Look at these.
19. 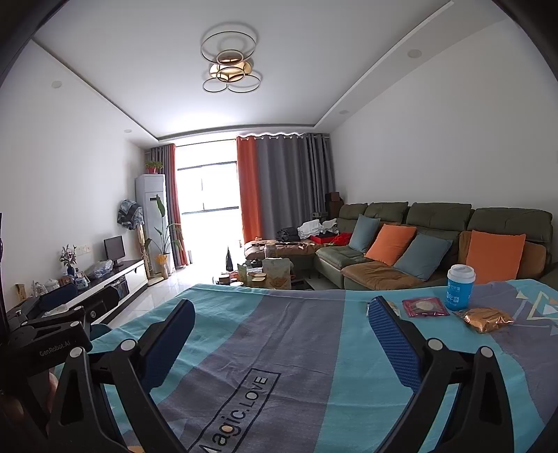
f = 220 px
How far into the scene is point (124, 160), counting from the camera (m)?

around 2.34 metres

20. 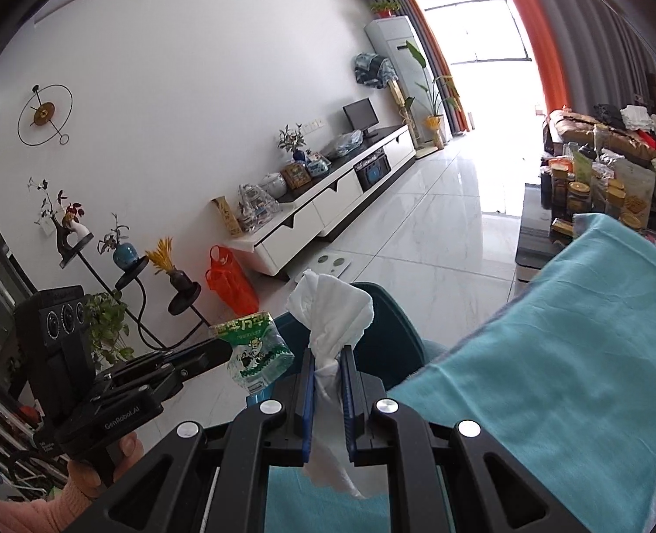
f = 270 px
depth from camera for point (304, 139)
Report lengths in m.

around 1.85 metres

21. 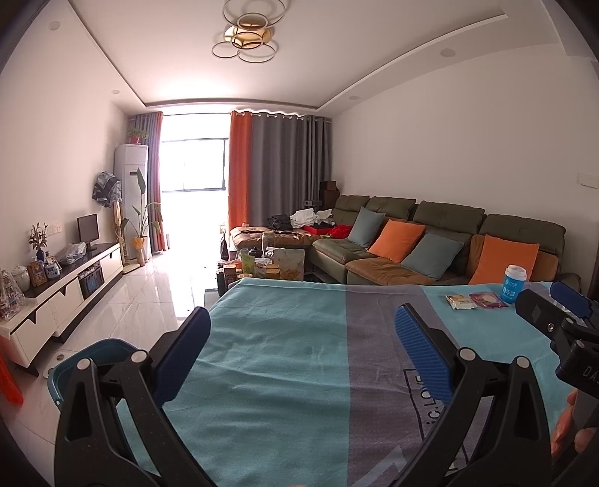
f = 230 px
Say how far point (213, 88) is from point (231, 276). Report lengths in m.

around 2.54 metres

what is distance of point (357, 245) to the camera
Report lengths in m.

around 2.10 metres

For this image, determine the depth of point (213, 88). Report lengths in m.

around 2.27 metres

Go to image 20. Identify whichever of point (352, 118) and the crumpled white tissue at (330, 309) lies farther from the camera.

point (352, 118)

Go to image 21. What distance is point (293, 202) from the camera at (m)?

around 3.58 metres

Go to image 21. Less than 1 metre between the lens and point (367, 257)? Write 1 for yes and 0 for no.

0

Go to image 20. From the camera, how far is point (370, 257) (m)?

around 1.45 metres

